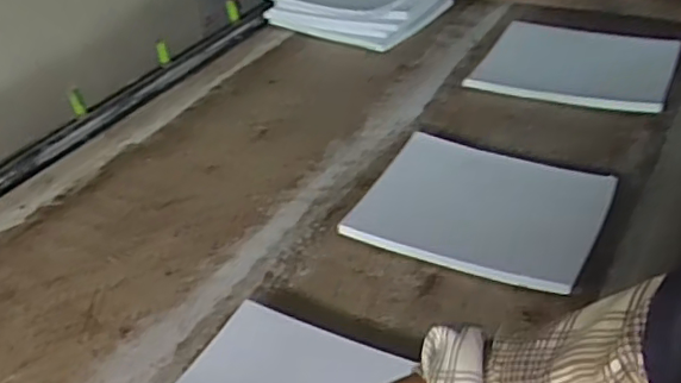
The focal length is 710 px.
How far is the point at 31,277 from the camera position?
813mm

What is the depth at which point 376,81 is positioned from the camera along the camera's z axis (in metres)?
1.17

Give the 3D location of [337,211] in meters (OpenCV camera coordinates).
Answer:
(-0.004, 0.024, 0.858)

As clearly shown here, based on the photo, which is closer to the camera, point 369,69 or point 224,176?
point 224,176

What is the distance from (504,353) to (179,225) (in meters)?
0.58

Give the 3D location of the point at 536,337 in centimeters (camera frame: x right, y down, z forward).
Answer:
(10.0, 7.4, 36.0)

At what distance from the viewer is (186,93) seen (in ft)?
3.90

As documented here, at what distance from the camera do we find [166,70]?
46.70 inches

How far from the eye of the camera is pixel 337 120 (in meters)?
1.06

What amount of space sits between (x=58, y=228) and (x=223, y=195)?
209 mm

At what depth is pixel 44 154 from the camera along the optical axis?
101.0cm

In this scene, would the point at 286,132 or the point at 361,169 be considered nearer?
the point at 361,169

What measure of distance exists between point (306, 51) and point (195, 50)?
0.20 metres

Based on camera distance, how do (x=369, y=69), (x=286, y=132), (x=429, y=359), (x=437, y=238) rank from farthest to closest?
(x=369, y=69) > (x=286, y=132) > (x=437, y=238) > (x=429, y=359)

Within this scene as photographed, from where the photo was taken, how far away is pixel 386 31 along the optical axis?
128.8 centimetres

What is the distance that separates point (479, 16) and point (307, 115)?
47.7 centimetres

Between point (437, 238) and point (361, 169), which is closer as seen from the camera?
point (437, 238)

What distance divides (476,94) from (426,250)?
38.8cm

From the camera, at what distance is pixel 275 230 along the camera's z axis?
2.773 ft

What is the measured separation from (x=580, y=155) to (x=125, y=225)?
591 millimetres

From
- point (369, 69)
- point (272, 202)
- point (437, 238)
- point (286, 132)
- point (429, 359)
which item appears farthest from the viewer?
point (369, 69)

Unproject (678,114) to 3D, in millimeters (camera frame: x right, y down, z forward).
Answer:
(454, -103, 949)

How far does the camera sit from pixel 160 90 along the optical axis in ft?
3.84
